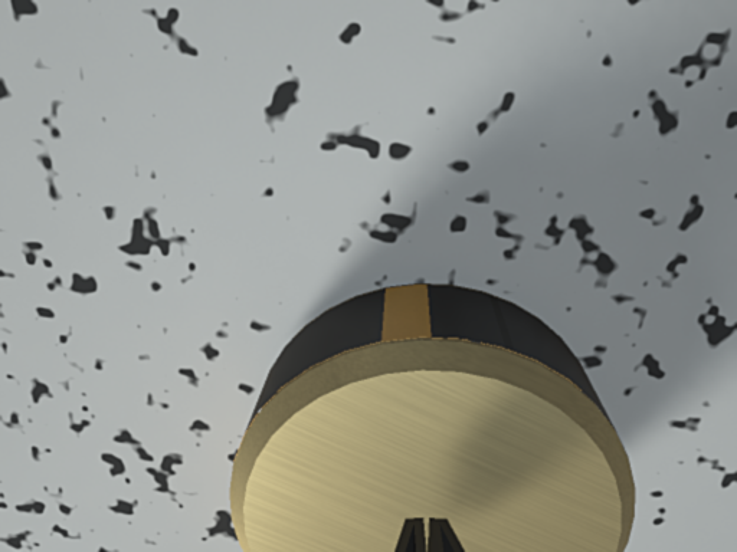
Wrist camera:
- Could you figure out which of the spot at (x=695, y=373) and the can @ (x=431, y=433) is farther away?
- the spot at (x=695, y=373)
- Tell me how far it is between the spot at (x=300, y=101) and the can @ (x=431, y=433). Report lengths in meters.
- around 0.073 metres
- Find out if the spot at (x=514, y=71) is farther than 0.22 metres from the camera
Write 1 for yes and 0 for no.
- 0
- Tell which is farther away: the spot at (x=182, y=434) or the spot at (x=300, y=101).
- the spot at (x=182, y=434)
- depth from camera for the spot at (x=668, y=199)
Report lengths in meters.
- around 0.129 metres
- I'd like the distance from the camera to the spot at (x=403, y=56). Report lengths in meters.
- around 0.122 metres
- Need depth of the spot at (x=720, y=199) from the camera. Report lengths in meters.
- around 0.129 metres
